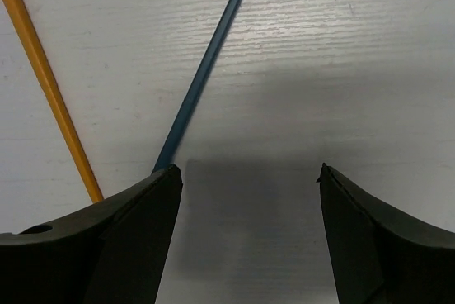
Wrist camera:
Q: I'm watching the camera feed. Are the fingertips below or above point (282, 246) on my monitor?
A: Above.
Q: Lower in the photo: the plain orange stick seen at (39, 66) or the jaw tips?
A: The jaw tips.
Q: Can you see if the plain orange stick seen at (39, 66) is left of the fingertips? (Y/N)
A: Y.
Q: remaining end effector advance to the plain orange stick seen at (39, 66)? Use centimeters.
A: About 4 centimeters.
